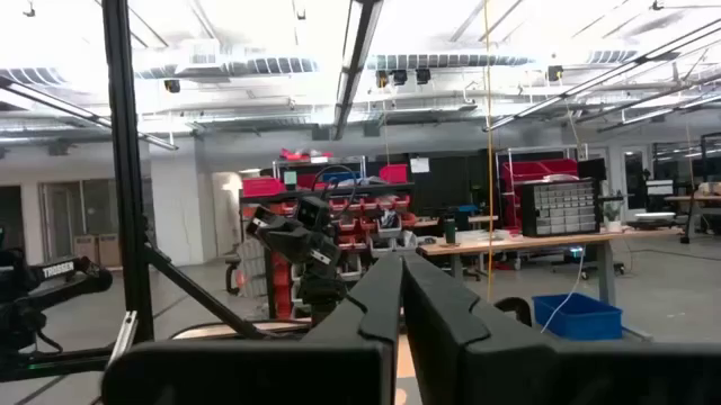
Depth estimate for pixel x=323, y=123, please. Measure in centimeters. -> Estimated at 489.9 centimeters.
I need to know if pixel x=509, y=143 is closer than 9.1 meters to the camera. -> yes
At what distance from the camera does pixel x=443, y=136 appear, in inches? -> Pixel x=443, y=136 sits about 203.1 inches away.
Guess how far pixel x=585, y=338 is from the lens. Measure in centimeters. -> Around 245.5 centimeters.
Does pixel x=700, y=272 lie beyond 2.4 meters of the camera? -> yes
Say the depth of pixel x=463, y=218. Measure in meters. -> That's 4.292 meters.
